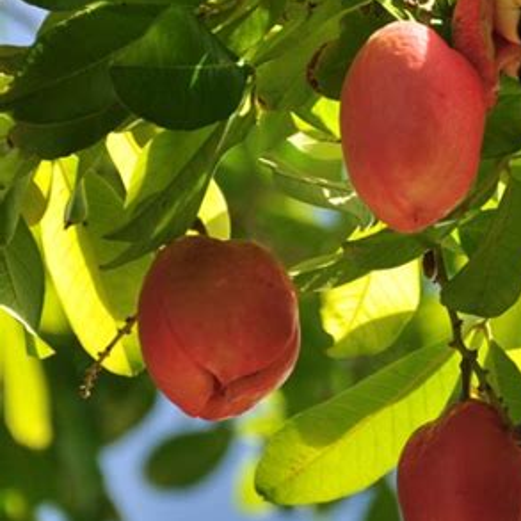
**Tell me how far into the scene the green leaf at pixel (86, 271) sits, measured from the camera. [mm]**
1624

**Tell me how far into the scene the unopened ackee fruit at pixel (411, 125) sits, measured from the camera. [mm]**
1250

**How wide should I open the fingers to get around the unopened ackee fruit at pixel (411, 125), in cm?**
5.4

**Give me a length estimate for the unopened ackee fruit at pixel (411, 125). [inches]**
3.1

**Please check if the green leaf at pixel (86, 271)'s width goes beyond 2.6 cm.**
yes

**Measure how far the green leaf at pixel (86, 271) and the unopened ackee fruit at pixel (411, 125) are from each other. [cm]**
41.1

